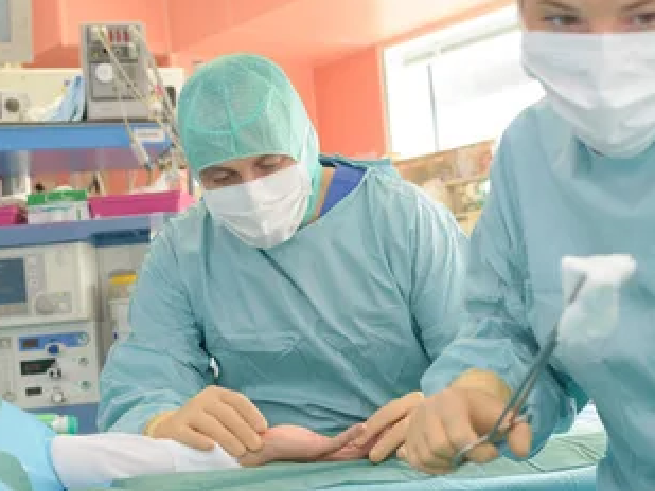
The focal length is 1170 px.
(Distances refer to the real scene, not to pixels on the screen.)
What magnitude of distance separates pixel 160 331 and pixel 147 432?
35cm

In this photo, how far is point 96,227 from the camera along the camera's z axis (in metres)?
3.20

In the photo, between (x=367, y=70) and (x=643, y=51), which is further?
(x=367, y=70)

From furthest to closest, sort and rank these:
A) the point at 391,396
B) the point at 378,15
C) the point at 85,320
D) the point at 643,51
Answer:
1. the point at 378,15
2. the point at 85,320
3. the point at 391,396
4. the point at 643,51

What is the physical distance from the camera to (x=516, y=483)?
1.42 metres

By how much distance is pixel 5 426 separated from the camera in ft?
5.97

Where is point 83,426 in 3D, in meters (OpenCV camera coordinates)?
(-0.67, 0.50, 3.29)

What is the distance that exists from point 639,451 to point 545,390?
0.49ft

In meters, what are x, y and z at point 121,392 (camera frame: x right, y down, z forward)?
(-0.36, 0.26, 2.09)

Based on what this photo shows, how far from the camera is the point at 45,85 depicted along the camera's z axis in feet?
12.7

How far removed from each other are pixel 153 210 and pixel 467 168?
1.84 metres

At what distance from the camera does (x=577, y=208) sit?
1208 millimetres

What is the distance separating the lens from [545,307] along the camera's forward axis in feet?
4.03

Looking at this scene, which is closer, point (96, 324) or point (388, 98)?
point (96, 324)

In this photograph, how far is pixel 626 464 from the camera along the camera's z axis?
4.03ft

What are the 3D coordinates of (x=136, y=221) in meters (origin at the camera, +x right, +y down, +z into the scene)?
(-0.51, -0.06, 3.20)

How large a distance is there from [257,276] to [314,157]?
0.25m

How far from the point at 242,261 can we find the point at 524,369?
983 mm

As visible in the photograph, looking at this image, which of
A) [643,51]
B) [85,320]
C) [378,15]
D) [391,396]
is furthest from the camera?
[378,15]

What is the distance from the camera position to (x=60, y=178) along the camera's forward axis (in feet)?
14.7

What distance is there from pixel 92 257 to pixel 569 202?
2.27 metres

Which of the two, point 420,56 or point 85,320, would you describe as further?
point 420,56

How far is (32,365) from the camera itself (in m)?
3.27
